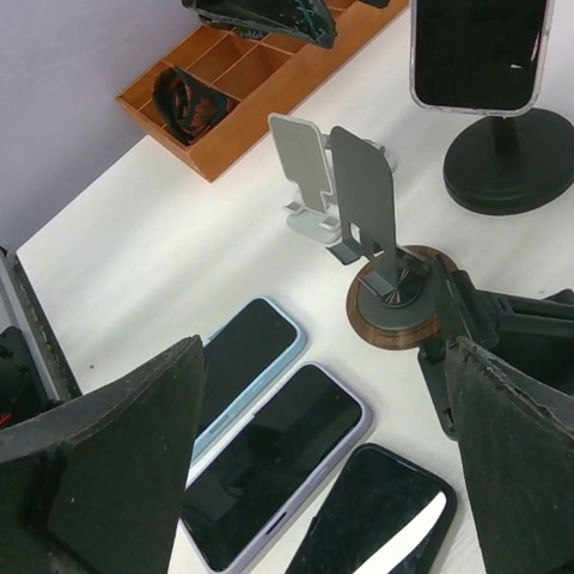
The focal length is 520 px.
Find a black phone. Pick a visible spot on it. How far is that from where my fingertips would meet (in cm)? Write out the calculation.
Where the fingertips would meet: pixel (324, 347), depth ≈ 15.0 cm
Black phone: pixel (478, 41), depth ≈ 28.5 cm
Forward = object depth - fingertip depth = 28.5 - 15.0 = 13.5 cm
Right of the fingertips ≈ 8.4 cm
Down from the fingertips ≈ -15.4 cm
Total distance = sqrt(forward^2 + right^2 + down^2) = sqrt(13.5^2 + 8.4^2 + (-15.4)^2) = 22.1 cm
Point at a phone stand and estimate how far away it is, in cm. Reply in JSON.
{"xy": [538, 334], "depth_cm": 29.3}
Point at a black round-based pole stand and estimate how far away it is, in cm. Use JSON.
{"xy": [513, 158], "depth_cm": 42.3}
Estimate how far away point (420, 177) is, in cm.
47.5
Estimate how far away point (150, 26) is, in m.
0.728
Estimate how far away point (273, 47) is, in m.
0.632
